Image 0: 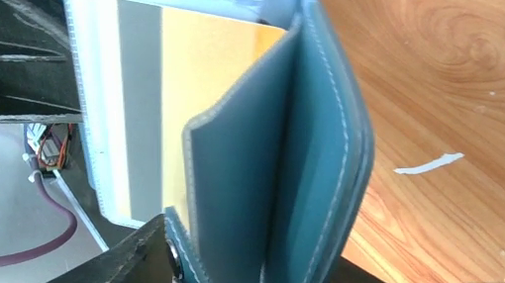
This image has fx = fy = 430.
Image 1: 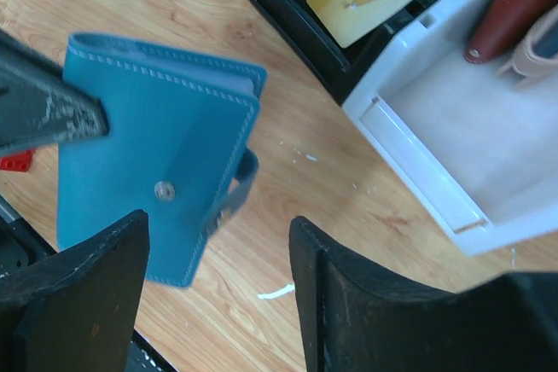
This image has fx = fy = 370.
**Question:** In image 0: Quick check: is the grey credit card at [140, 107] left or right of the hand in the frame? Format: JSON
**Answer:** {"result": "left"}

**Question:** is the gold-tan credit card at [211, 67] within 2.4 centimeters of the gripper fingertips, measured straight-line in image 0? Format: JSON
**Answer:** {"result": false}

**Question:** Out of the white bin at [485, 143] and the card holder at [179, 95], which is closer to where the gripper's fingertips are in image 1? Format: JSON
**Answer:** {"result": "card holder"}

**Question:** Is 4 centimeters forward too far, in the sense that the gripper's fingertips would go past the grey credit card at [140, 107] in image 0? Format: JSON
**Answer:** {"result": true}

